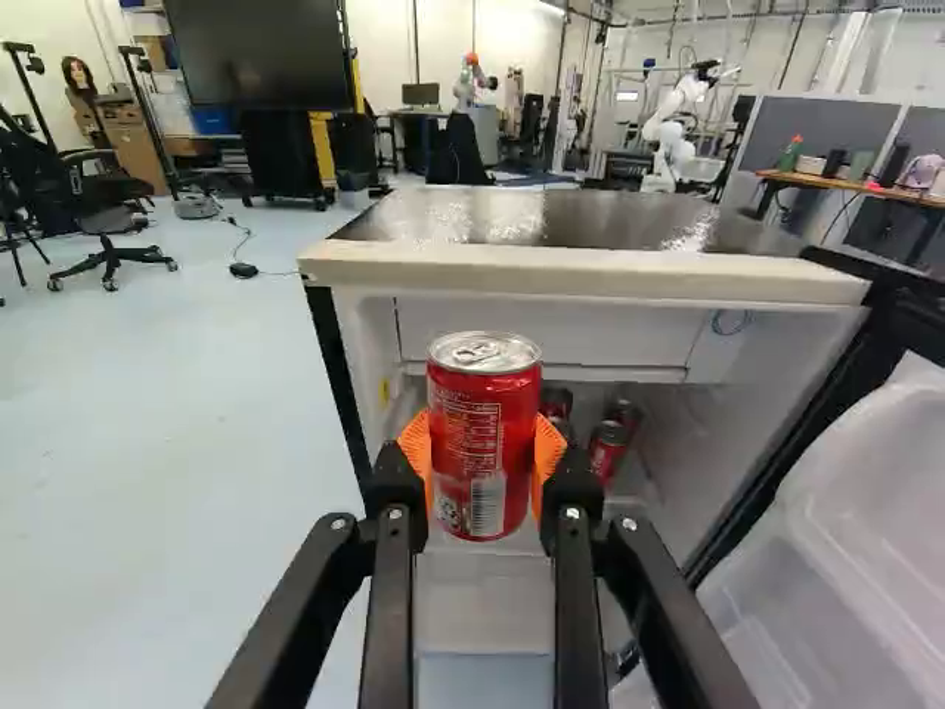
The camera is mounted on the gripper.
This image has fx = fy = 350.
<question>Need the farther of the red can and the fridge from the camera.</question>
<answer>The fridge</answer>
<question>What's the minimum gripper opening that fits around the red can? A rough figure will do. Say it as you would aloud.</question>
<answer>Five centimetres</answer>
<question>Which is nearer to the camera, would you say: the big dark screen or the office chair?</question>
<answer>The office chair</answer>
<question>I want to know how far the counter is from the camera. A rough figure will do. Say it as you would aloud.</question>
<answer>Two hundred three centimetres</answer>
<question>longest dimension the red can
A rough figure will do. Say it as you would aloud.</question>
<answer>Ten centimetres</answer>
